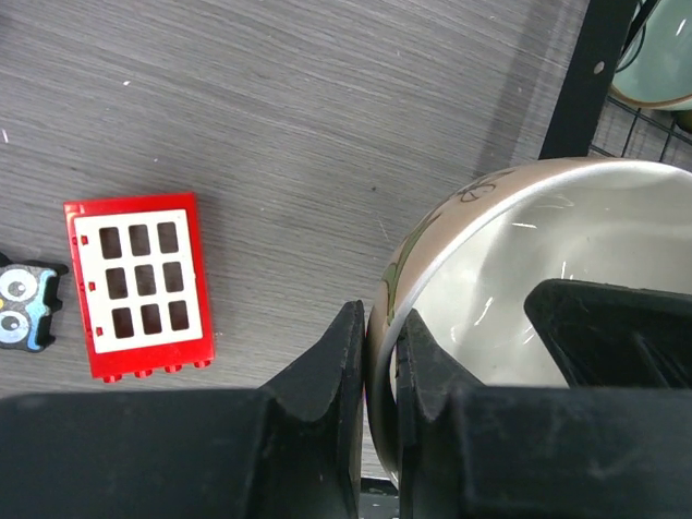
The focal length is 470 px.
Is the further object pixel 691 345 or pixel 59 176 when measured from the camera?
pixel 59 176

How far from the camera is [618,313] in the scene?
11.4 cm

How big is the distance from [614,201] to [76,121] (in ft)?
0.92

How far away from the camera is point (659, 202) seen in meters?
0.12

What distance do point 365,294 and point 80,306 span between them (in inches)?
6.82

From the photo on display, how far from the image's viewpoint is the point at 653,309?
0.348 ft

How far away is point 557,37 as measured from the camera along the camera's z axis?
13.35 inches

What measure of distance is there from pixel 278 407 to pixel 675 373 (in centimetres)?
10.6

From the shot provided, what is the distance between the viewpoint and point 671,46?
31.6 centimetres

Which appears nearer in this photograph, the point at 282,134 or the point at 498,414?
the point at 498,414

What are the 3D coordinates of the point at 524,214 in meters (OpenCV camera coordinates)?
(0.060, -0.015, 0.153)

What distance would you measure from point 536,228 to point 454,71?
0.21 metres

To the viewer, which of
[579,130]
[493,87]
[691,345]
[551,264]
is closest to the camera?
[691,345]

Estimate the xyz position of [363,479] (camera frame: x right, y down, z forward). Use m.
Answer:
(0.013, 0.160, 0.340)

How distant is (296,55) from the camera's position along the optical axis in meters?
0.30

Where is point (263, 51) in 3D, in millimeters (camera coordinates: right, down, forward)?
(-51, -129, 297)

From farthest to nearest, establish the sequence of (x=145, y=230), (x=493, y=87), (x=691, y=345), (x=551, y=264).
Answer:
(x=493, y=87) > (x=145, y=230) > (x=551, y=264) > (x=691, y=345)

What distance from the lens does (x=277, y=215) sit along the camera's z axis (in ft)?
1.01

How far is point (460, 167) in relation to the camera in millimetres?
332

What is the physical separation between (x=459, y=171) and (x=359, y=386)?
253mm

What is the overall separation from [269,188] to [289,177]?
0.047 ft

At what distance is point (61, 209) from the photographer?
282 millimetres

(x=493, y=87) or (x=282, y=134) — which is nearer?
(x=282, y=134)
